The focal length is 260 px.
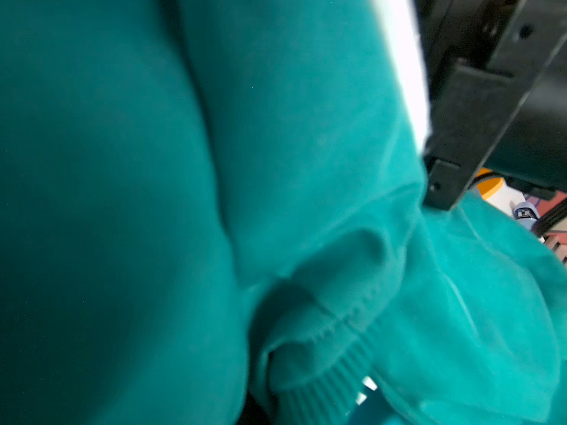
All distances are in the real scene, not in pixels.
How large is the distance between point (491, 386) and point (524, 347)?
23mm

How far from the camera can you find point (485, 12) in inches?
3.58

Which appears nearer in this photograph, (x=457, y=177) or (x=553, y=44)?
(x=553, y=44)

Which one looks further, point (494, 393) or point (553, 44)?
point (494, 393)

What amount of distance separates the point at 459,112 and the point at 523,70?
1.7cm

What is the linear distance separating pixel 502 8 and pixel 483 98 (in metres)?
0.03

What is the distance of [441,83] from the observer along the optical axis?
0.09 meters

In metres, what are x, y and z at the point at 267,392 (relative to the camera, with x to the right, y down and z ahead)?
(-0.004, 0.044, 0.067)

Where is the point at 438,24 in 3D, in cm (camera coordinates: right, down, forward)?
(5.9, -6.8, 9.8)

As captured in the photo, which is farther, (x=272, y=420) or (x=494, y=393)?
(x=494, y=393)

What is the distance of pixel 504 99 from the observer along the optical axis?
3.17 inches

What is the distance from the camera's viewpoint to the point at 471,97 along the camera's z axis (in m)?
0.08

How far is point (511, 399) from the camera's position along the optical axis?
9.7cm

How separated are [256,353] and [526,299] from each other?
11.2 centimetres

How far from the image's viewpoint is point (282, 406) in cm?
6.4

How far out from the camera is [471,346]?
0.09 metres

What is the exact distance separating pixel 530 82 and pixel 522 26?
1.5 centimetres

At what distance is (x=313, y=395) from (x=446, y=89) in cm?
9.5

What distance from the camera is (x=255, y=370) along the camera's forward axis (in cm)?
7.0

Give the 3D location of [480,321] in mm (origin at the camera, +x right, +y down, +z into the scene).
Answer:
(73, 38, 99)

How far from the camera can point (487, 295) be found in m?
0.10
